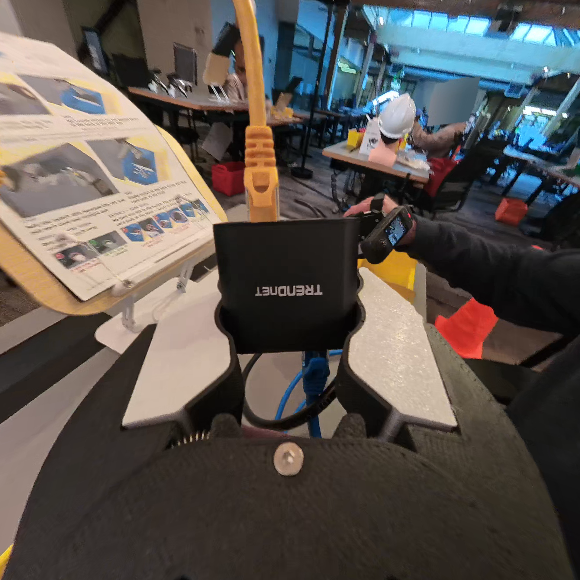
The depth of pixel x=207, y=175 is 327.5 cm.
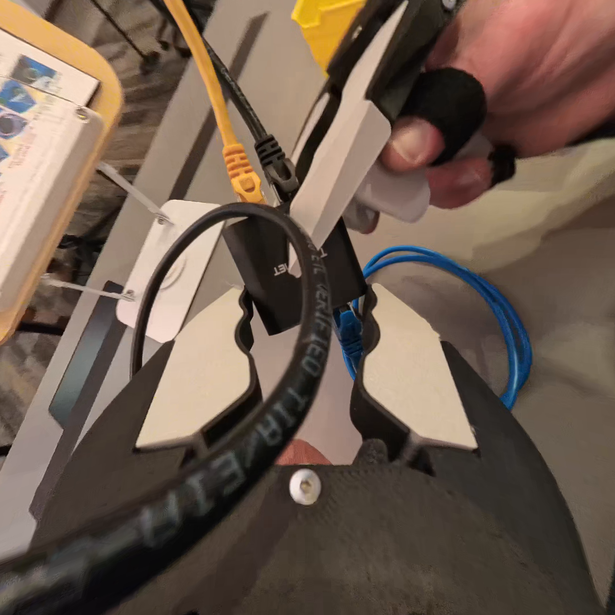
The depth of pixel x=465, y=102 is 9.7 cm.
